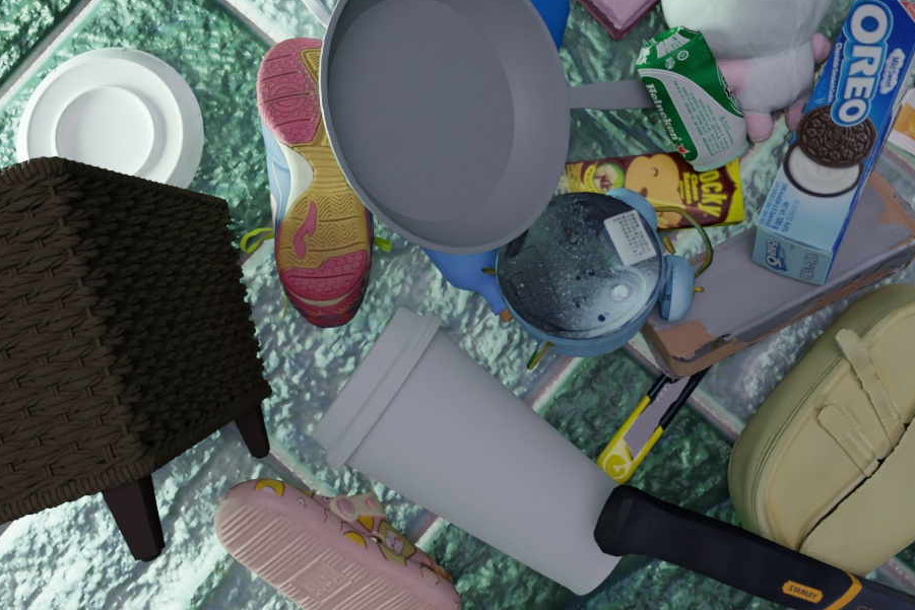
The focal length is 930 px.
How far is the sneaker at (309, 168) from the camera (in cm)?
72.7
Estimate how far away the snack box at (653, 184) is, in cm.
73.2
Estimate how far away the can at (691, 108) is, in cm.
68.4
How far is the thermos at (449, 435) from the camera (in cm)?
67.3
